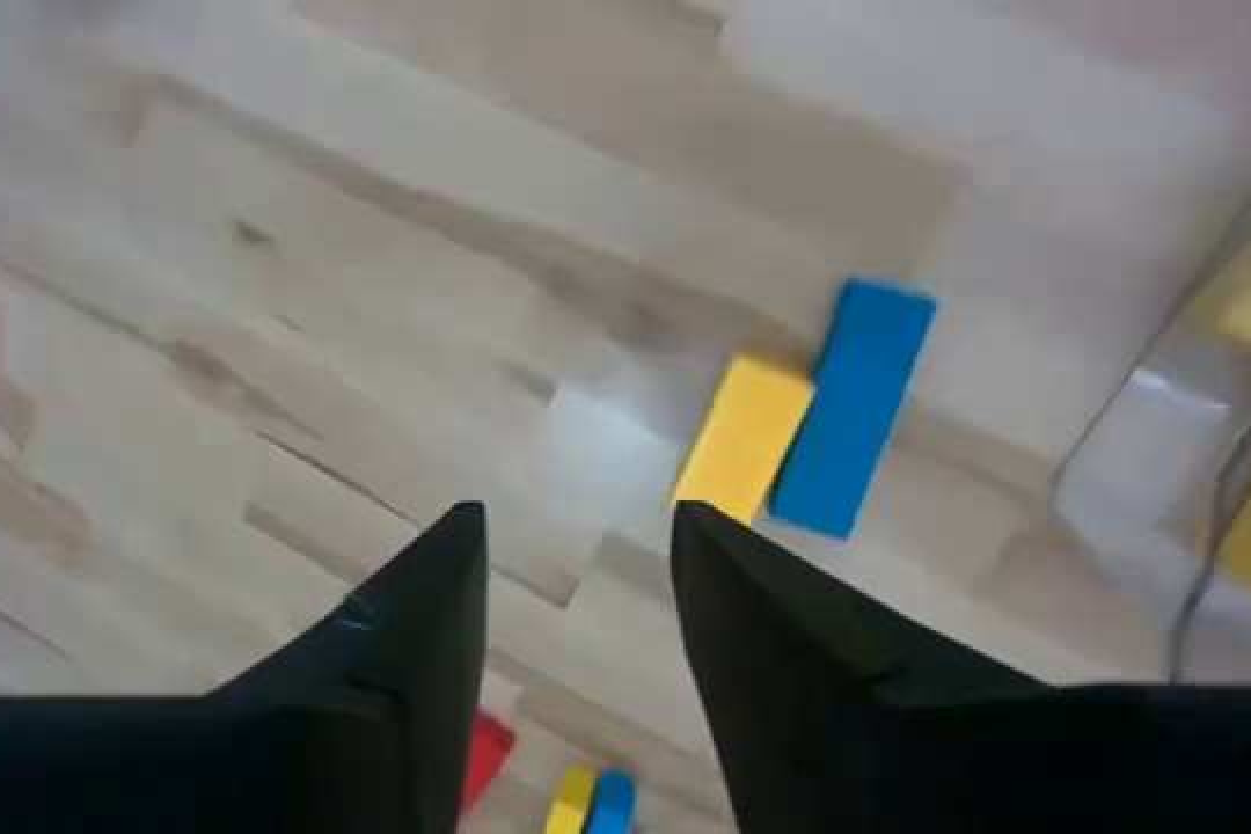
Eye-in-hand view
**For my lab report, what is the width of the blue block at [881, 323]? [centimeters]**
About 2.8 centimeters

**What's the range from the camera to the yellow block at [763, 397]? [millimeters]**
About 257 millimeters

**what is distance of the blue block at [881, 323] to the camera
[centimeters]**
About 25.5 centimeters

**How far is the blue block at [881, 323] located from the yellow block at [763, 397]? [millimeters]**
About 47 millimeters

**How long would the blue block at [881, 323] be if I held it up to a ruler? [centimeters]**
About 8.8 centimeters

